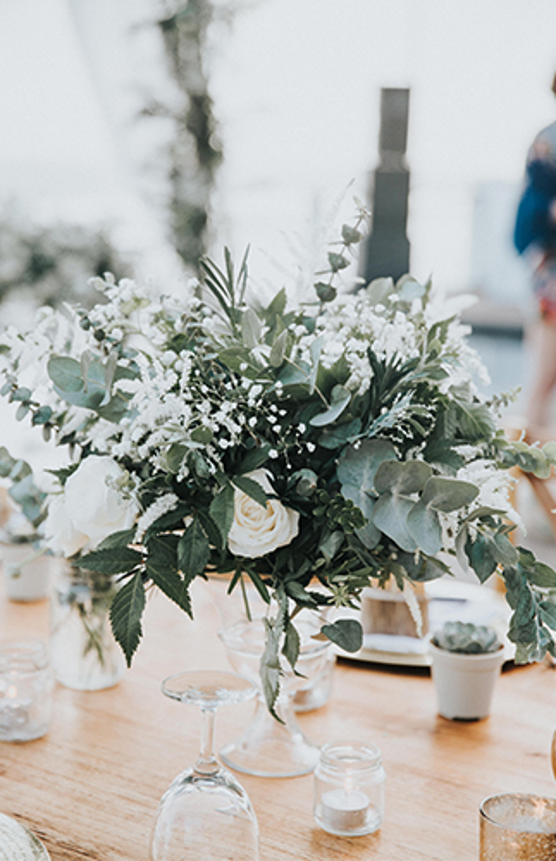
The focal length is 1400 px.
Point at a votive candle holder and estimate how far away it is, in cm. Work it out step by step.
Position in the image: (350, 789)
Edge pixels: (348, 836), (350, 743)
Span in the image = sqrt((350 - 348)^2 + (836 - 743)^2) = 93 px
True span ≈ 7.1 cm
Depth = focal length * true span / span in the image = 1400 * 7.1 / 93 = 106.9 cm
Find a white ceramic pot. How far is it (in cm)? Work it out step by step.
Position in the image: (465, 682)
Edge pixels: (455, 718), (472, 655)
Span in the image = sqrt((472 - 455)^2 + (718 - 655)^2) = 65 px
True span ≈ 5.9 cm
Depth = focal length * true span / span in the image = 1400 * 5.9 / 65 = 127.1 cm
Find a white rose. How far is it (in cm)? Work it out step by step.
Position in the image: (98, 500)
Edge pixels: (90, 457), (105, 536)
Span in the image = sqrt((105 - 90)^2 + (536 - 457)^2) = 80 px
True span ≈ 6.0 cm
Depth = focal length * true span / span in the image = 1400 * 6.0 / 80 = 105.0 cm
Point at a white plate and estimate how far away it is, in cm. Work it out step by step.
Position in the image: (439, 613)
Edge pixels: (341, 656), (503, 596)
Span in the image = sqrt((503 - 341)^2 + (656 - 596)^2) = 173 px
True span ≈ 18.2 cm
Depth = focal length * true span / span in the image = 1400 * 18.2 / 173 = 147.3 cm
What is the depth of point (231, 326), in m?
1.086
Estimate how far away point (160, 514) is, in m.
1.010
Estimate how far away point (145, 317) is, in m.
1.109
